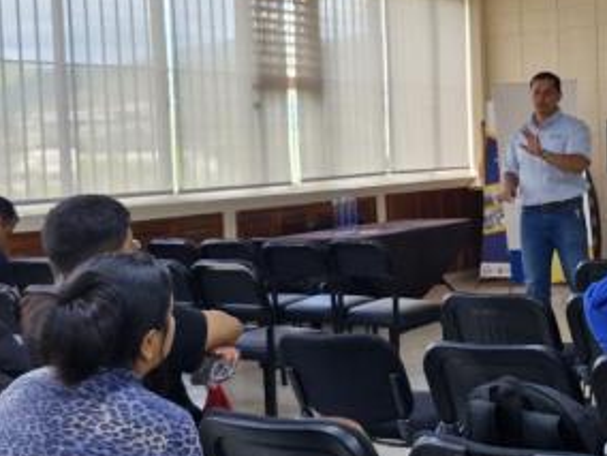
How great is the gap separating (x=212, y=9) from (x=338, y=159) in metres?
1.82

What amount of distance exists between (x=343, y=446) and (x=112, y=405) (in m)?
0.61

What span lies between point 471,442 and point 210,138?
6.33 m

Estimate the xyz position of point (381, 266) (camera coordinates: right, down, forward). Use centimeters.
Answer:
(42, 21, 566)

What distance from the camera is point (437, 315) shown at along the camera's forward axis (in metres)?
5.44

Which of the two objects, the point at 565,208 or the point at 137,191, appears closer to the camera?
the point at 565,208

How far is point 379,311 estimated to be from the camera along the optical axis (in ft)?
17.5

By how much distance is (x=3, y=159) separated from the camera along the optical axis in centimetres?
684

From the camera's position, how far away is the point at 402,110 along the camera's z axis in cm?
1005

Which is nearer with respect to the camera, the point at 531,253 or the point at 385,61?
the point at 531,253

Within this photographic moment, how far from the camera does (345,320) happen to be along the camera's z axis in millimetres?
5430

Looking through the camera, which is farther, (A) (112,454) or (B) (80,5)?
(B) (80,5)

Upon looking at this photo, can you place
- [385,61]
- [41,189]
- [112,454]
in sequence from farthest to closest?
1. [385,61]
2. [41,189]
3. [112,454]

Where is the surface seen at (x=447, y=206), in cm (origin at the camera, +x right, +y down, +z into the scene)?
(144, -21, 1037)

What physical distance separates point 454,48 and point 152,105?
13.5ft

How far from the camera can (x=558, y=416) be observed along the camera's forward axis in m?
2.08

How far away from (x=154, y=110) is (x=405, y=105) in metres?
3.09

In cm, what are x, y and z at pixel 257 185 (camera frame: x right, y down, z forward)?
(-36, -35, 851)

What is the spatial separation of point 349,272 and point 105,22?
2.80 m

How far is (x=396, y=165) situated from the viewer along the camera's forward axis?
32.8 feet

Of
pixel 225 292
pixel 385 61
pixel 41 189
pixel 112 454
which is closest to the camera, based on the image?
pixel 112 454

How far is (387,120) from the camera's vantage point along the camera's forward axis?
9.85 meters

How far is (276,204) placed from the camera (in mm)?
8458
